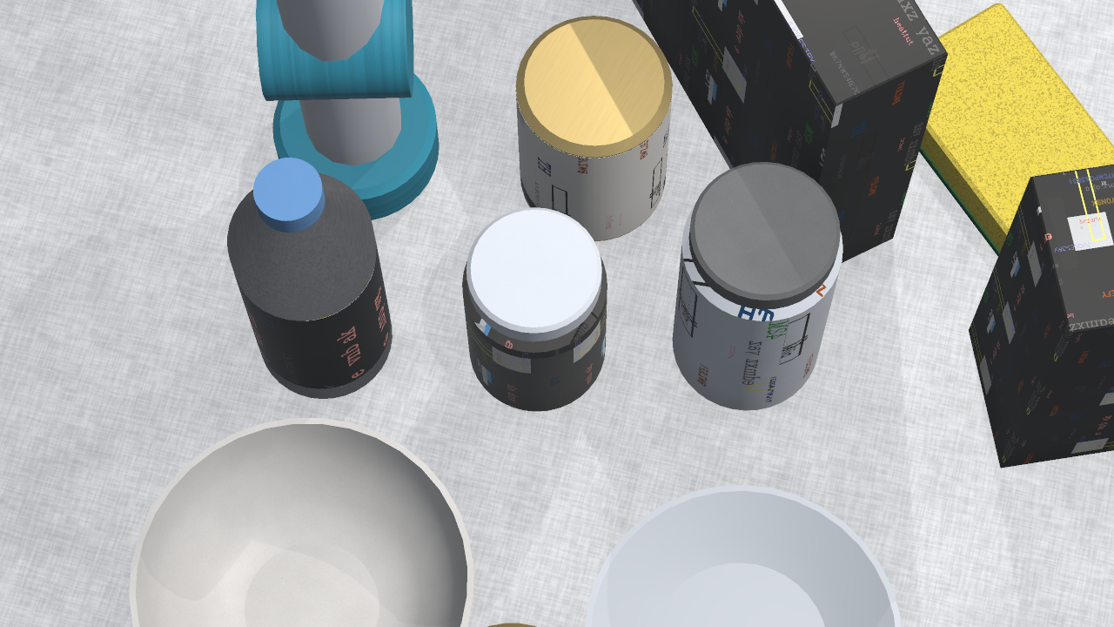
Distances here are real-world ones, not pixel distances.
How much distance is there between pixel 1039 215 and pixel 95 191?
490mm

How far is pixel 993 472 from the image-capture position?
1248mm

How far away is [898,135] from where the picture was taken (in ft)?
3.811

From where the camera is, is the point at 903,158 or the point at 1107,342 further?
the point at 903,158

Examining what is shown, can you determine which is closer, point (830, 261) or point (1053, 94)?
point (830, 261)

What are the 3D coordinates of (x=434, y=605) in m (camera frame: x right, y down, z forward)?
(-0.058, 0.138, 1.205)

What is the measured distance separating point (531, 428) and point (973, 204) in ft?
0.815

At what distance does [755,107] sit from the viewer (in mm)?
1210

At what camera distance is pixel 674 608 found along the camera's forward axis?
122.1 cm

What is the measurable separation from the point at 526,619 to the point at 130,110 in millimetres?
339

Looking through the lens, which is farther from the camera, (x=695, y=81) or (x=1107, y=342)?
(x=695, y=81)

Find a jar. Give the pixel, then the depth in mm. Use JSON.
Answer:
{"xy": [535, 309], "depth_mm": 1163}

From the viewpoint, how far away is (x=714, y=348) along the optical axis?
118.9cm

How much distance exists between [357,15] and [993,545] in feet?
1.312

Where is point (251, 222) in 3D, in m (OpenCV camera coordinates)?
(-0.136, -0.040, 1.135)

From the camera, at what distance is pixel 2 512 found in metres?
1.244

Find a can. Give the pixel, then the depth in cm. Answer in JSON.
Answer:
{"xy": [594, 124], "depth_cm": 119.6}

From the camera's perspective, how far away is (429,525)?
121.1 centimetres

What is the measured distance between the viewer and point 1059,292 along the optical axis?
1.080 meters
